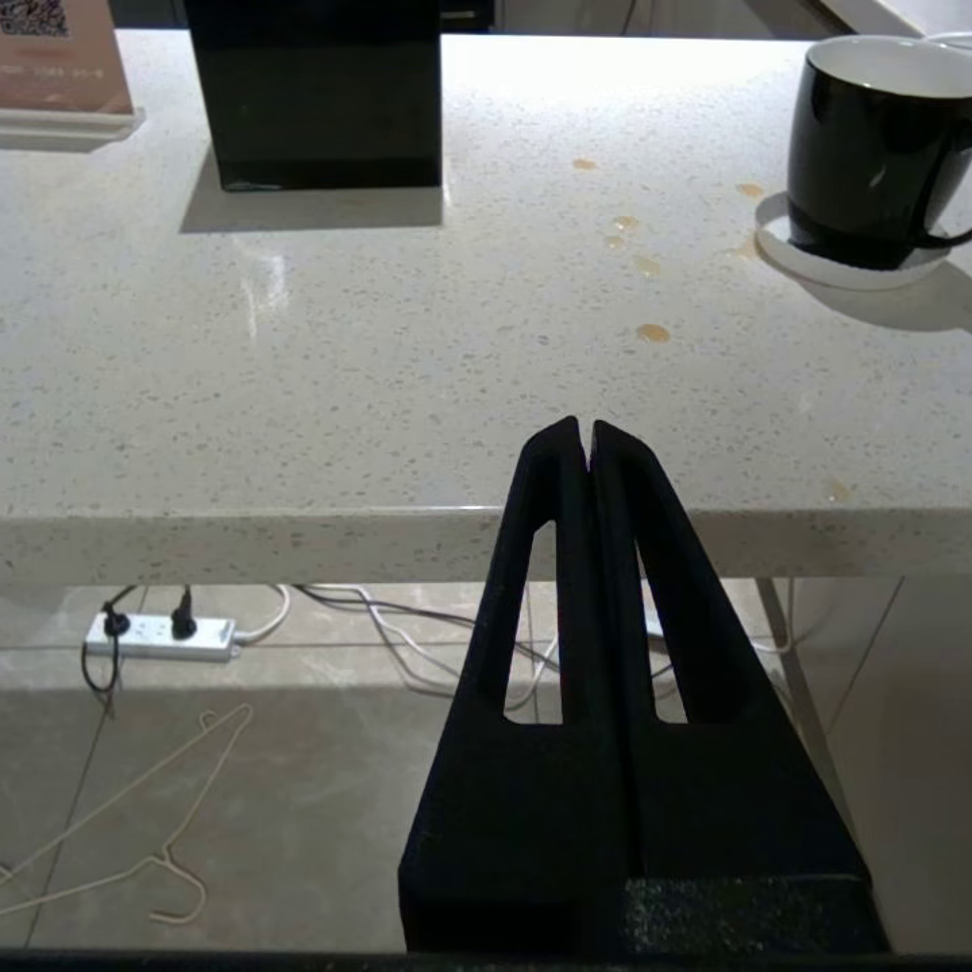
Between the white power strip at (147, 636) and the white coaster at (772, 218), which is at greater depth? white power strip
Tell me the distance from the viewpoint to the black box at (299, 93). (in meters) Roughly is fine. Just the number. 0.50
